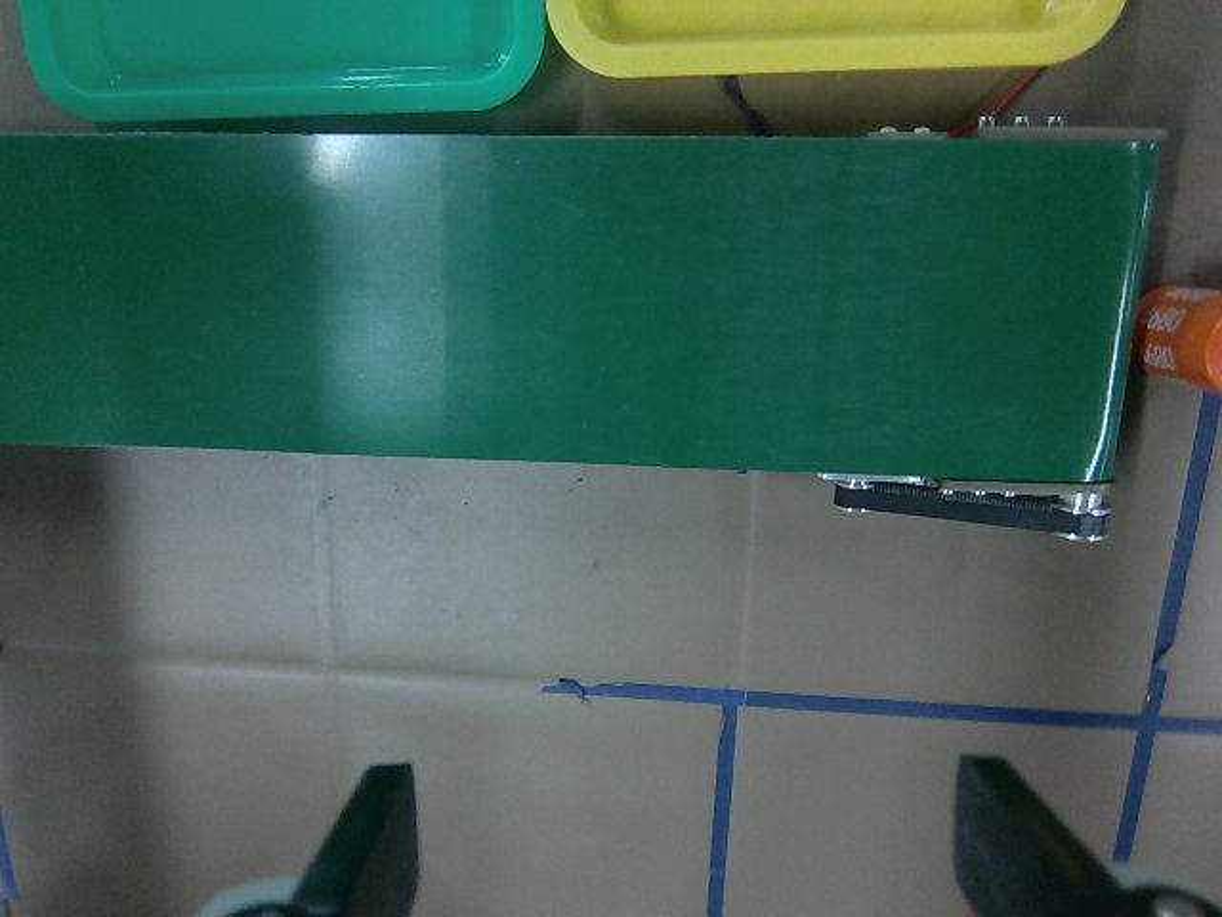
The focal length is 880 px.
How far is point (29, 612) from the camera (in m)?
0.546
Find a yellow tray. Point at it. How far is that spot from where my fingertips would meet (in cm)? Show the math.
Where the fingertips would meet: pixel (682, 784), depth ≈ 16.0 cm
Yellow tray: pixel (613, 37), depth ≈ 42.3 cm
Forward = object depth − fingertip depth = 42.3 − 16.0 = 26.3 cm
Right of the fingertips ≈ -1.5 cm
Down from the fingertips ≈ -25.9 cm
Total distance = √(forward² + right² + down²) = √(26.3² + (-1.5)² + (-25.9)²) = 36.9 cm
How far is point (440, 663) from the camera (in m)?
0.532
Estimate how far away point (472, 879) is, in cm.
56.9
